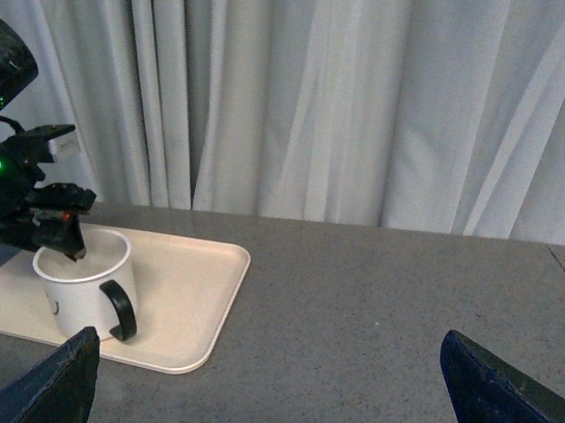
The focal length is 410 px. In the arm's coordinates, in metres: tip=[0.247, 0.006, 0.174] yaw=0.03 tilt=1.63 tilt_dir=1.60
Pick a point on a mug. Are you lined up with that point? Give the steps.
Mug: pixel (89, 290)
Spot straight below the gripper: below the picture
Error right in the picture: about -0.146 m
Error up in the picture: about 0.238 m
Picture right, in the arm's axes = (cos(yaw), sin(yaw)) = (cos(0.03), sin(0.03)) = (1.000, 0.030)
Picture up, in the arm's axes = (-sin(yaw), cos(yaw)) = (-0.030, 1.000)
Move = error right * picture right + error up * picture up = -0.146 * (1.000, 0.030) + 0.238 * (-0.030, 1.000) = (-0.153, 0.234) m
Goal = tip + move = (0.247, 0.006) + (-0.153, 0.234) = (0.094, 0.240) m
Distance to move = sqrt((-0.153)^2 + 0.234^2) = 0.280 m
Lined up (within 0.02 m)? 0.280 >= 0.02, so no
